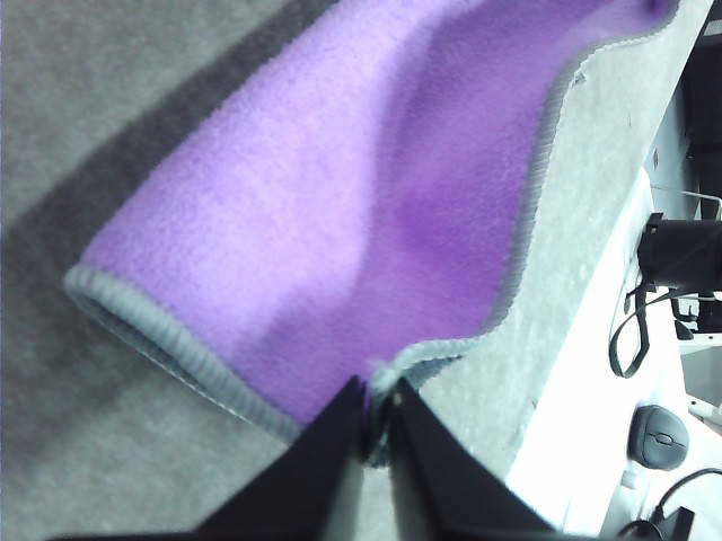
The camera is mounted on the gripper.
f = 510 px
The depth of the table at <103, 113> is 12.0 cm.
The depth of the computer mouse at <665, 437> is 46.3 cm.
The distance from the spot at pixel <152, 268> to the spot at pixel <351, 257> is 6.2 cm.
